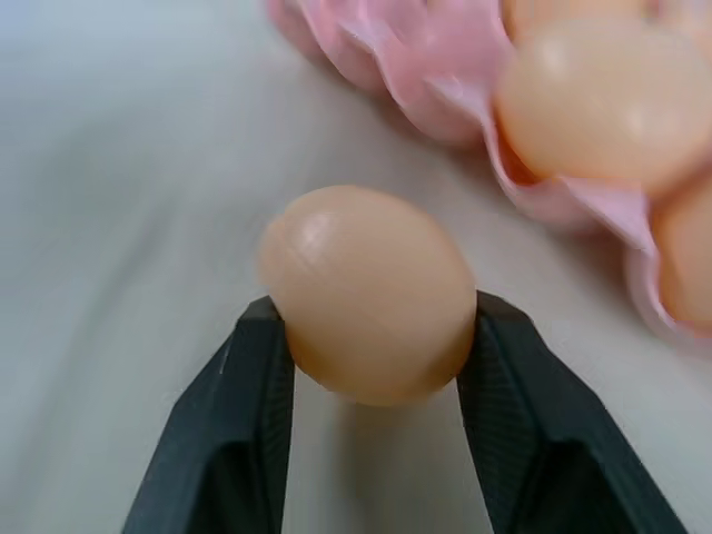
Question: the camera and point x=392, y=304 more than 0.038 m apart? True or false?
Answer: true

